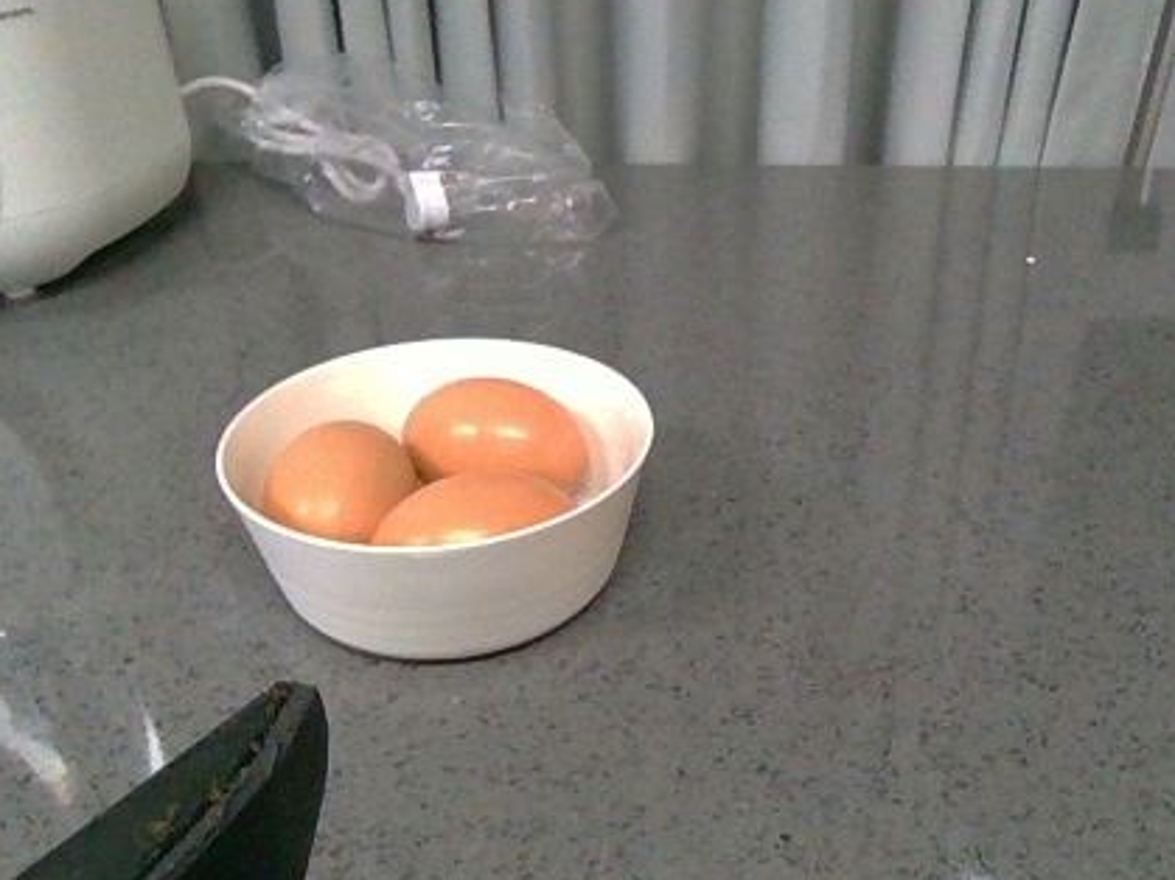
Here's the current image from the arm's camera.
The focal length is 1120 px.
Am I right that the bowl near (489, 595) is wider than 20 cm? no
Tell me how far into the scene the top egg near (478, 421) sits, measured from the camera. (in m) approx. 0.328 m
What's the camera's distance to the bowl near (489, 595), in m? approx. 0.274 m
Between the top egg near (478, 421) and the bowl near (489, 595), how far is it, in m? approx. 0.072 m
